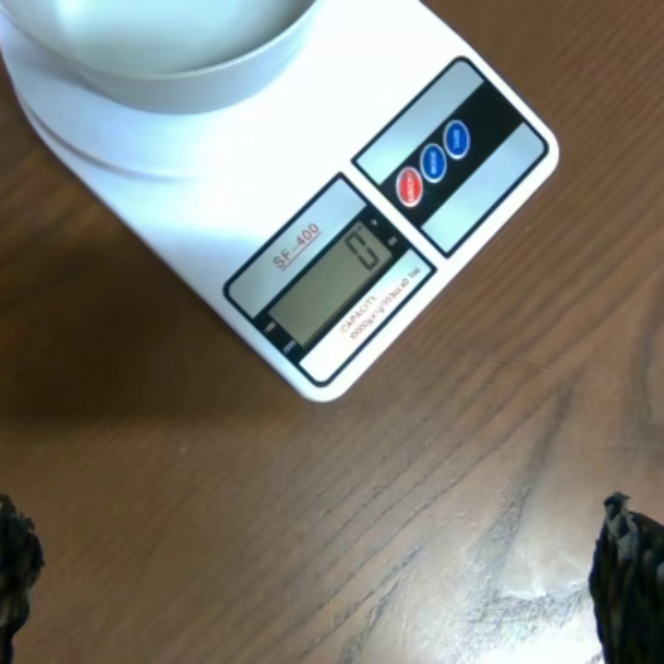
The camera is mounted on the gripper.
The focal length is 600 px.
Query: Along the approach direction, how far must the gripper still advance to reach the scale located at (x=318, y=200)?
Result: ~16.3 centimeters
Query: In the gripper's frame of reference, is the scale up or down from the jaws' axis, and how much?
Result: up 1.5 centimeters
